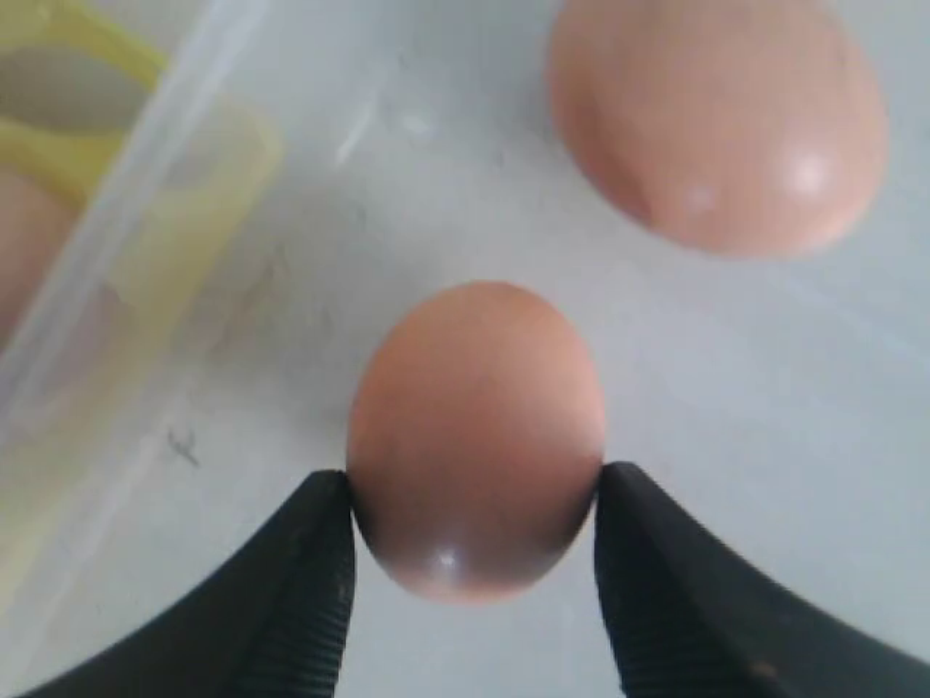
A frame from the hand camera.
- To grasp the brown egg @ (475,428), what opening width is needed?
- 1.6 inches
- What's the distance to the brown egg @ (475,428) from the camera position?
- Roughly 4.1 inches from the viewpoint.
